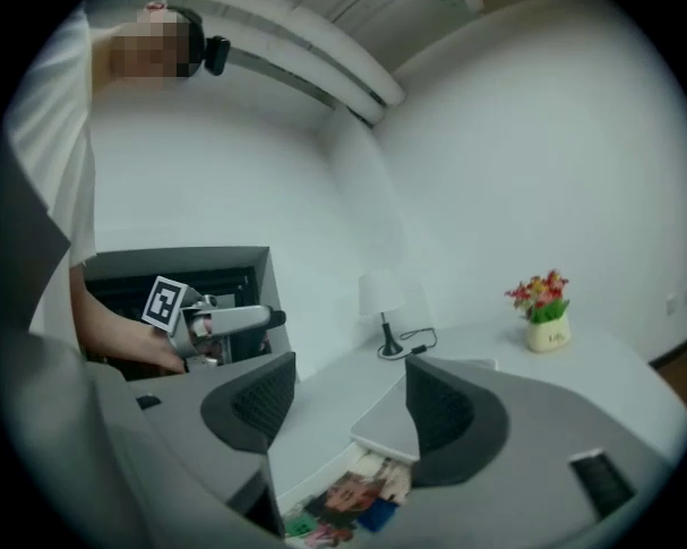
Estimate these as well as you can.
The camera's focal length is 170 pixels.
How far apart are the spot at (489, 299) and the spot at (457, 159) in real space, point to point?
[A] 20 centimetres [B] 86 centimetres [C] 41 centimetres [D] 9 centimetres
B
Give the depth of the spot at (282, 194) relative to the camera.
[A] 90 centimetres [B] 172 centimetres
A
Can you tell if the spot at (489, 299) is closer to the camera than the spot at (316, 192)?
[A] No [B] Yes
B
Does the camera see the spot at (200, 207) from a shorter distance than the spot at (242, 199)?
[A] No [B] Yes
B
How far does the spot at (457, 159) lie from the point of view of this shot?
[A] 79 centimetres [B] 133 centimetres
A
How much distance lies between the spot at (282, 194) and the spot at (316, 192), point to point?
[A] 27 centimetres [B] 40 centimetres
A
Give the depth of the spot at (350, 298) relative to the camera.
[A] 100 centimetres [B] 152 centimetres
A
